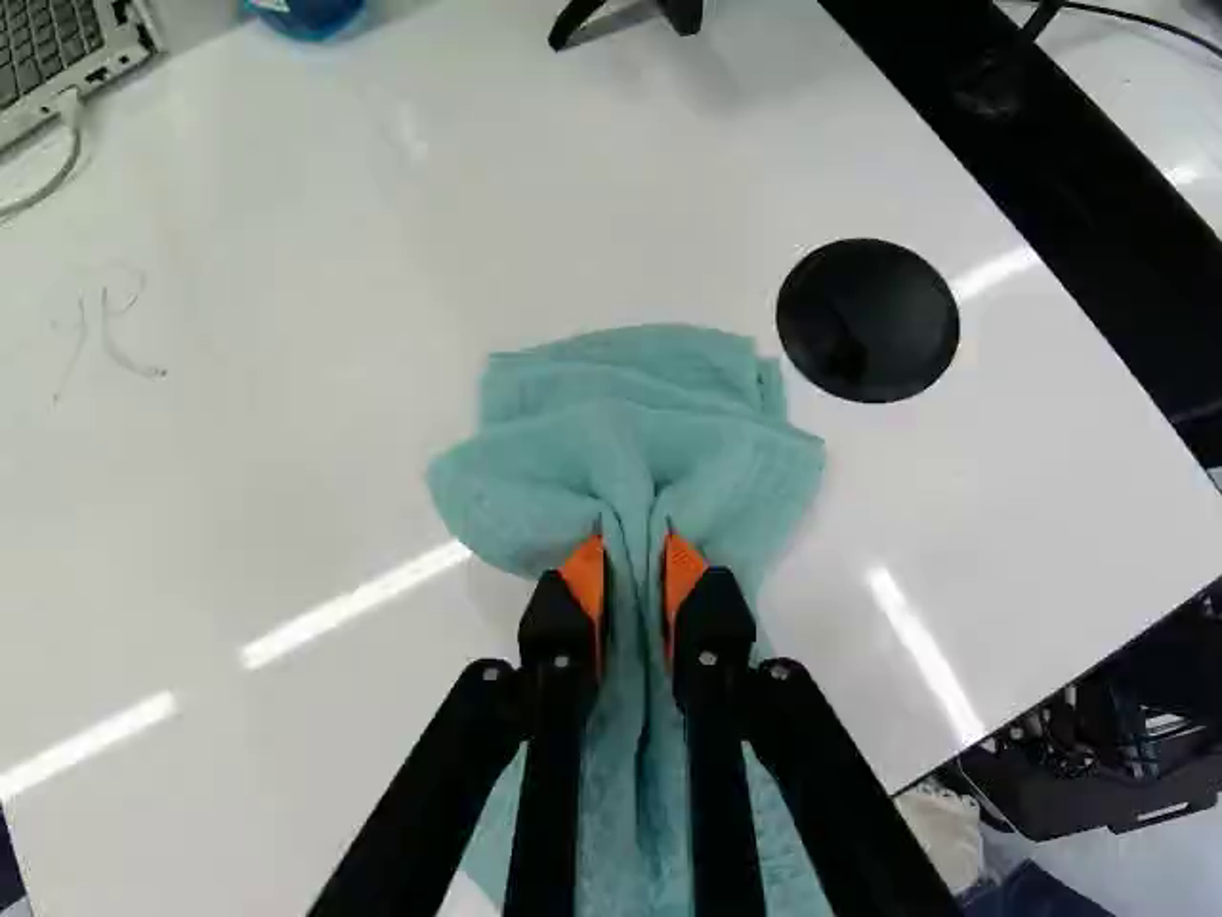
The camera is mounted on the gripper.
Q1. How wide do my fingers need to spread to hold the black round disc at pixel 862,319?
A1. approximately 8.9 cm

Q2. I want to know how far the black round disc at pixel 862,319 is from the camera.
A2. approximately 22.9 cm

